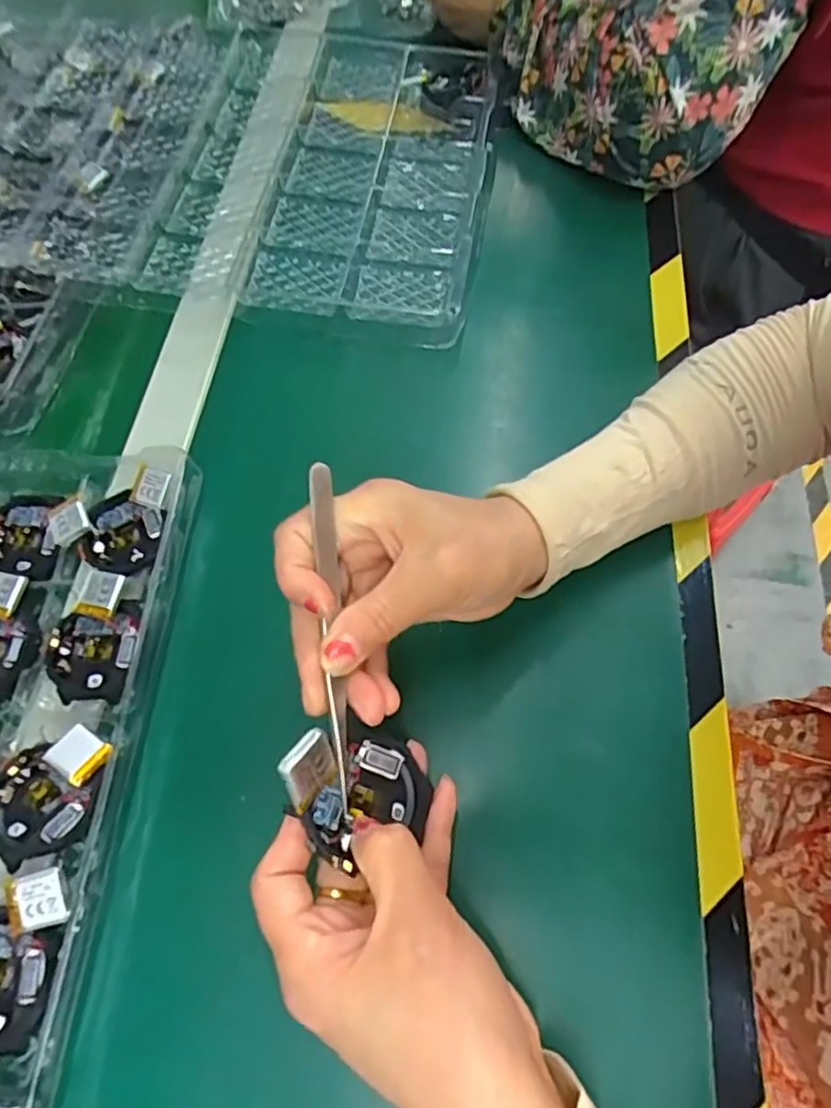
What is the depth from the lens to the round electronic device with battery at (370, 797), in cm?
24.5
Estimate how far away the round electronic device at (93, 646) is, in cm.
32.9
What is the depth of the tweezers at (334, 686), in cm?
24.7
